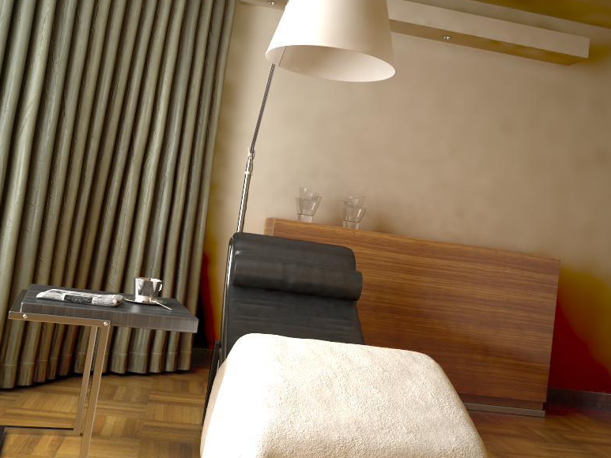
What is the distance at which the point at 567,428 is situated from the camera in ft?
12.6

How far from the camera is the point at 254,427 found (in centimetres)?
168

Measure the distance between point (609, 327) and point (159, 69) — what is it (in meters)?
3.25

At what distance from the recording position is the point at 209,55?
3.81 metres

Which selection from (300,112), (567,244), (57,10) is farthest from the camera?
(567,244)

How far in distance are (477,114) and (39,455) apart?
126 inches

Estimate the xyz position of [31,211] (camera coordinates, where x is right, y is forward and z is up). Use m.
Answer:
(-1.18, 3.01, 0.08)

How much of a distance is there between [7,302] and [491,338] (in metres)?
2.51

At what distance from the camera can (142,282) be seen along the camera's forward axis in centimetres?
237

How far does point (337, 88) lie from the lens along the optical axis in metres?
4.24

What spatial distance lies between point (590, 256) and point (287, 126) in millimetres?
2146

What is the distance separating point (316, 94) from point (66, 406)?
7.44ft

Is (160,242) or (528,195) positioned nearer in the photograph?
(160,242)

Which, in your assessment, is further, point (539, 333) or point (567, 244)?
point (567, 244)

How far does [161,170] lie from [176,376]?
1085 millimetres

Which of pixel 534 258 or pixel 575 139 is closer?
pixel 534 258

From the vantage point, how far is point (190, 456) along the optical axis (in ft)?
8.30

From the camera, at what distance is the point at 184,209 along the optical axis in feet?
12.4

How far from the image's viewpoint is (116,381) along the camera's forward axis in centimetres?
346

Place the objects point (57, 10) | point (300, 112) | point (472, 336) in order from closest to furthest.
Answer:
point (57, 10)
point (472, 336)
point (300, 112)

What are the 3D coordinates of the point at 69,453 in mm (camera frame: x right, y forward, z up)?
(-779, 2393, -740)

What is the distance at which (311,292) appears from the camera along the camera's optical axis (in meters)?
3.02

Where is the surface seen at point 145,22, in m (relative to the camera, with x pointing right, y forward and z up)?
(-0.81, 3.43, 1.04)
